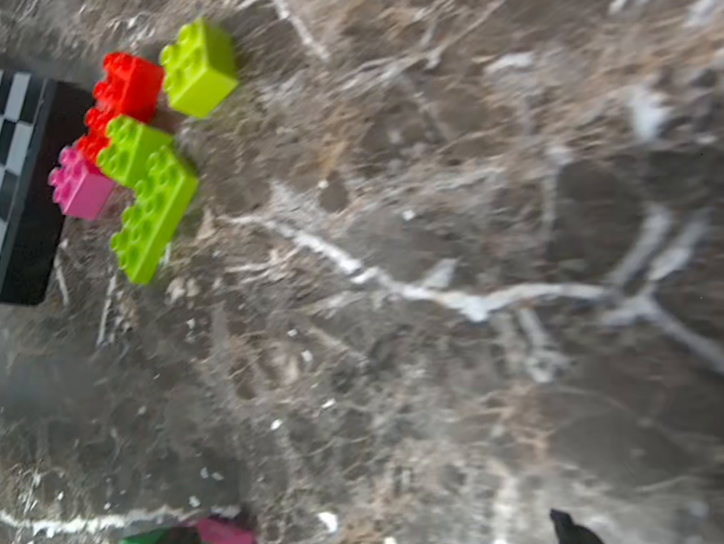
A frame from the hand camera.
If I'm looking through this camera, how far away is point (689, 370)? 13.3 centimetres
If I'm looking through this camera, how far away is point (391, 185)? 19.9 centimetres
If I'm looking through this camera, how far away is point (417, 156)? 19.3 centimetres
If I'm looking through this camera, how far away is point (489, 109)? 17.6 centimetres
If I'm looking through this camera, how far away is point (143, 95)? 31.3 centimetres
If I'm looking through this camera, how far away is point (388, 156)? 20.2 centimetres
